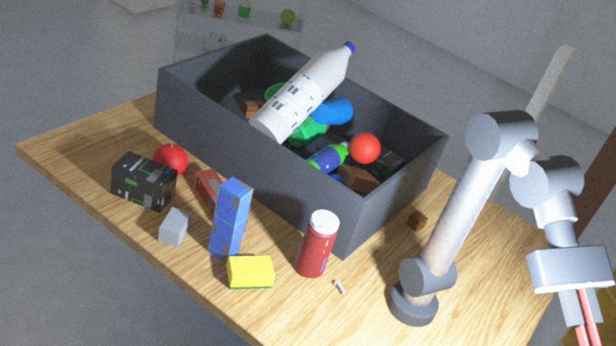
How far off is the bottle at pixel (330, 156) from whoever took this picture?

approx. 135 cm

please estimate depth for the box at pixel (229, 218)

approx. 115 cm

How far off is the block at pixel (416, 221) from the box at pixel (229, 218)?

approx. 49 cm

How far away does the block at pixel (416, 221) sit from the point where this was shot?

approx. 141 cm

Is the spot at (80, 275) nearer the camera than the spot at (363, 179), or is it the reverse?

the spot at (363, 179)

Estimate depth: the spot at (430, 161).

approx. 145 cm

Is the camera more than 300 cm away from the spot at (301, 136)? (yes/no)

no

